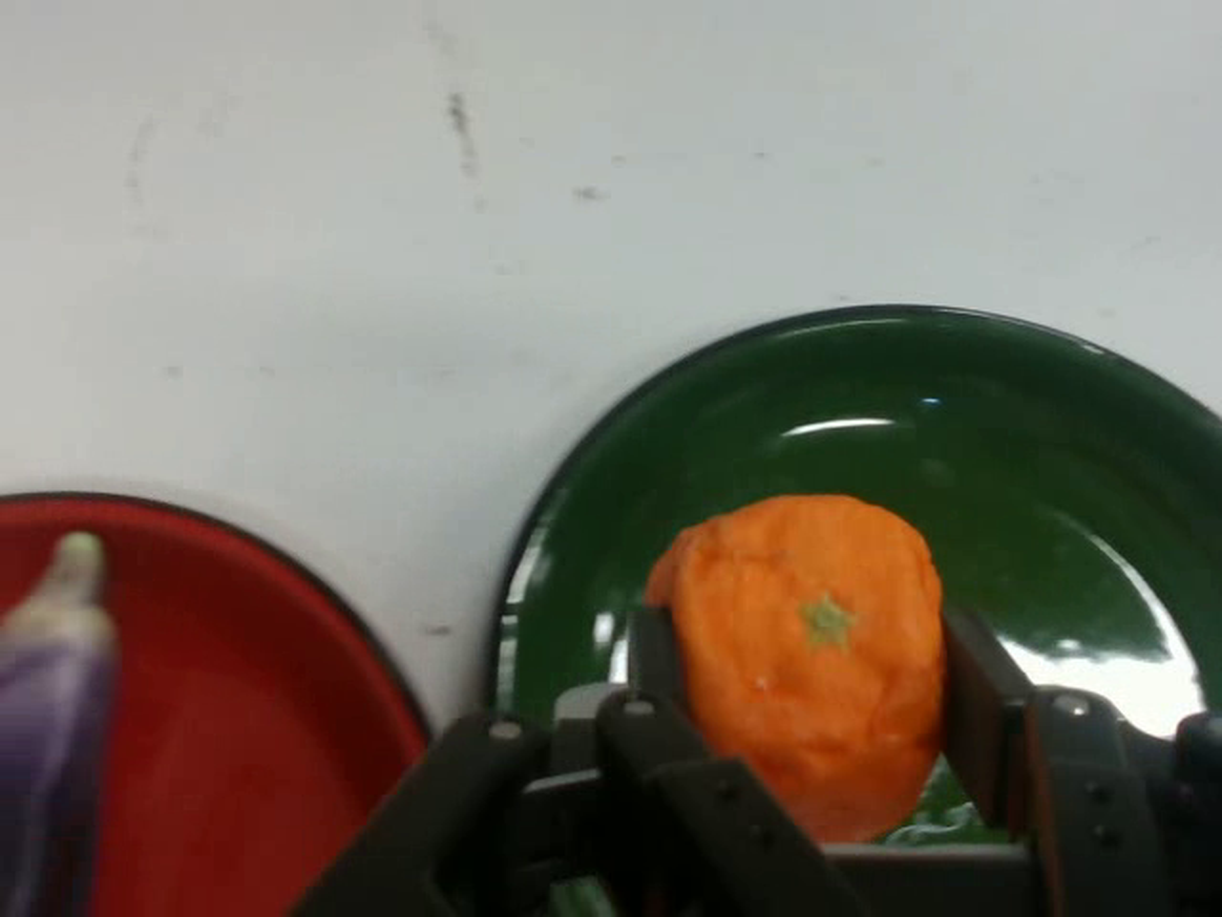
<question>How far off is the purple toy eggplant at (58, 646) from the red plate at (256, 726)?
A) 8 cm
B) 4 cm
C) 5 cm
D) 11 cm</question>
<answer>C</answer>
